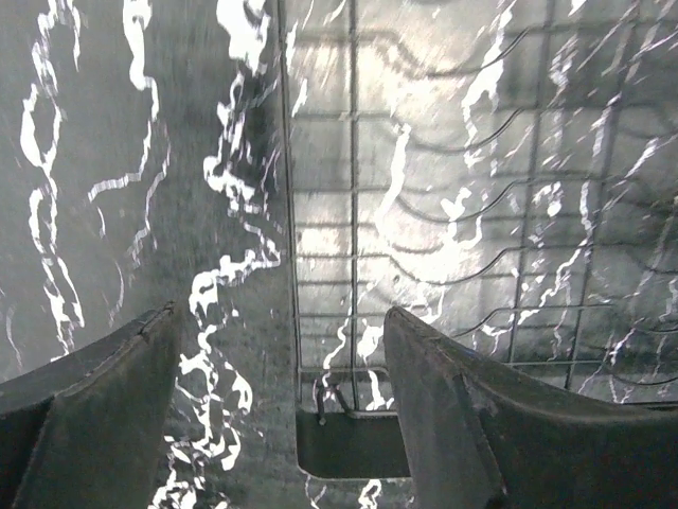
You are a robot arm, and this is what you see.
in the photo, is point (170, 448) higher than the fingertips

no

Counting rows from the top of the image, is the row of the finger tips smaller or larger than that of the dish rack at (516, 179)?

larger

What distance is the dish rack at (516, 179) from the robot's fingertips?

0.175 m

